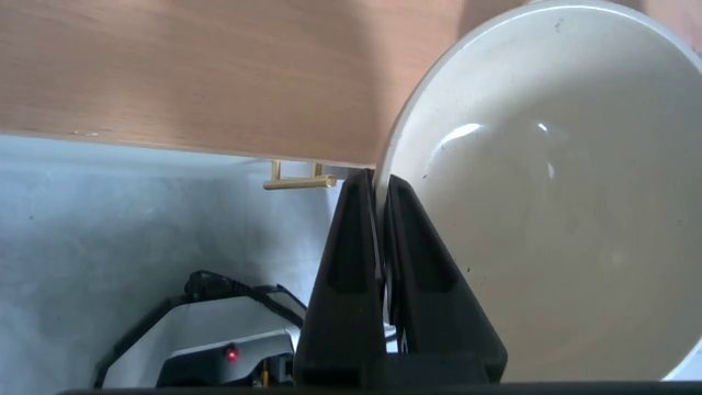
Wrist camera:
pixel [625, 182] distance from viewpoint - 16.0 cm
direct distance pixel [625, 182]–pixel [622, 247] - 2.9 cm
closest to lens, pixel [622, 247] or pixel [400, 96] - Pixel [622, 247]
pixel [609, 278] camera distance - 15.9 cm
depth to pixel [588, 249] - 16.5 cm
